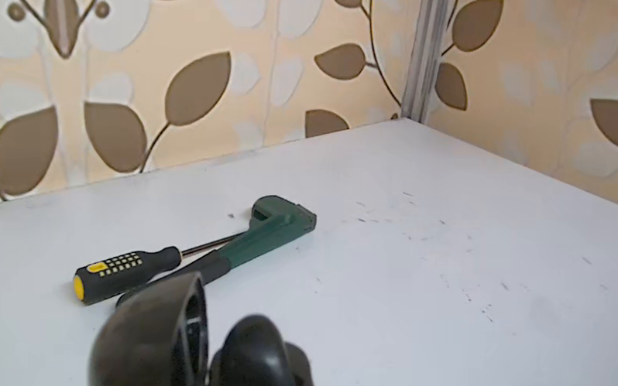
Which is nearer in depth, the black charging case located at (x=144, y=383) or the spot at pixel (x=320, y=186)?

black charging case located at (x=144, y=383)

Estimate depth: the spot at pixel (x=219, y=223). [centimeters] Round it. Just the number.

54

Please estimate how far the spot at pixel (x=484, y=332) lies from the black charging case located at (x=144, y=383). [centimeters] Round it. Just the number.

39

How far does the camera sit from the spot at pixel (x=484, y=332)? [centimeters] Round it. Just the number.

44

How far is the spot at pixel (x=374, y=177) to the spot at pixel (x=549, y=76)? [centimeters] Round it. Just the number.

32

